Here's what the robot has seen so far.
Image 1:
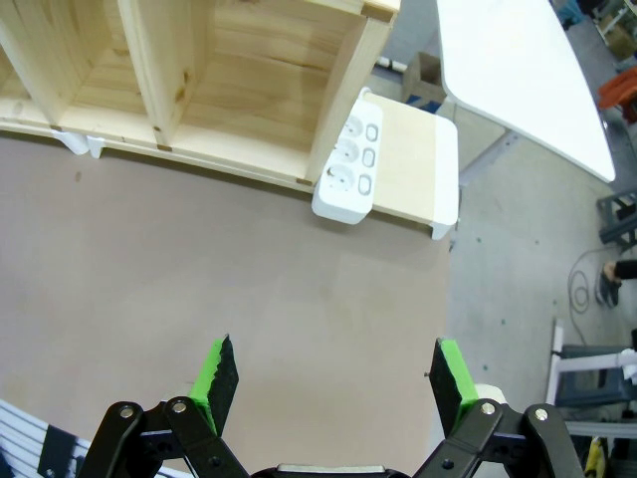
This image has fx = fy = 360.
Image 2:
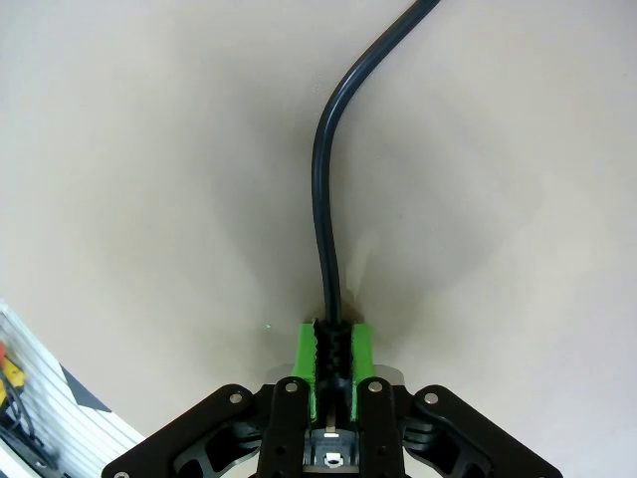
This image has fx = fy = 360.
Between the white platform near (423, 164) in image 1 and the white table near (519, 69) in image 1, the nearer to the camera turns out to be the white platform.
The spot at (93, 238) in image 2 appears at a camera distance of 147 mm.
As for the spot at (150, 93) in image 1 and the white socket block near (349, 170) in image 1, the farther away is the white socket block near (349, 170) in image 1.
